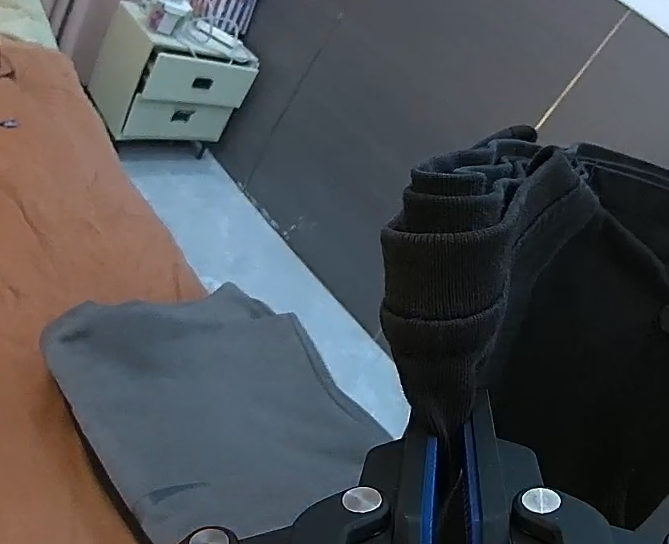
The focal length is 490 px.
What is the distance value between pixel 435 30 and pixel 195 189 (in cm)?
91.3

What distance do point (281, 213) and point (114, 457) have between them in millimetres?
1329

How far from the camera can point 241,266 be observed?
4.766 feet

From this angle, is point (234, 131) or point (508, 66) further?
point (234, 131)

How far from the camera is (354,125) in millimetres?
1417

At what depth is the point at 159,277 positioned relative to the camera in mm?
598

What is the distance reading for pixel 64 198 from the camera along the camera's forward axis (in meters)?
0.579

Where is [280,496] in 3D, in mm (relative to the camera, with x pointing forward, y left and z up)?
(387, 53, -187)

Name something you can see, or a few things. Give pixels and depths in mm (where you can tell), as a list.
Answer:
- black garment [569, 295]
- grey garment [200, 399]: 430 mm

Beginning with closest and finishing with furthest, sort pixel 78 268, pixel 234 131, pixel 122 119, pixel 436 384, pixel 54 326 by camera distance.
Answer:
pixel 436 384
pixel 54 326
pixel 78 268
pixel 122 119
pixel 234 131

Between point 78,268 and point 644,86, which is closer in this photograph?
point 78,268

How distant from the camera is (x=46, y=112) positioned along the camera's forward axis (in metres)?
0.661

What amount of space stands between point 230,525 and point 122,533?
100mm

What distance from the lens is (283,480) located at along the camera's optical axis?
402 millimetres

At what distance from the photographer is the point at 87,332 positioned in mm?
408

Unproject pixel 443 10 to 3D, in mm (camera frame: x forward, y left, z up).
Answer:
(1210, -269, 728)

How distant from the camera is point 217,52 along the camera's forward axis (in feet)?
4.671

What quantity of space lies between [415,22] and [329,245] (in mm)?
714
